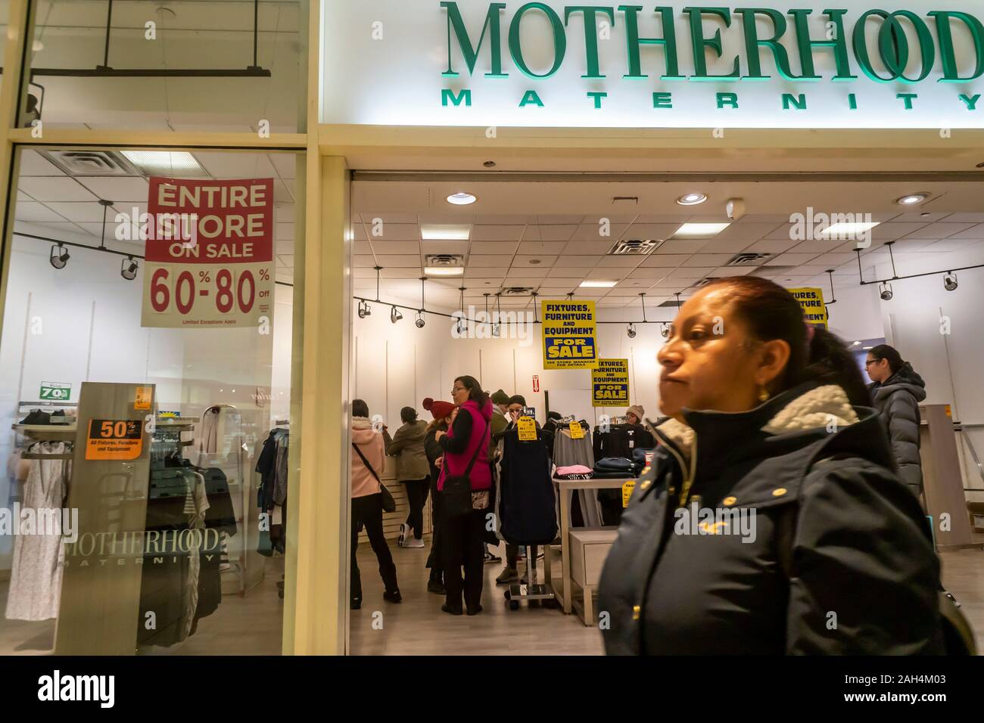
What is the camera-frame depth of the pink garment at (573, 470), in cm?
421.5
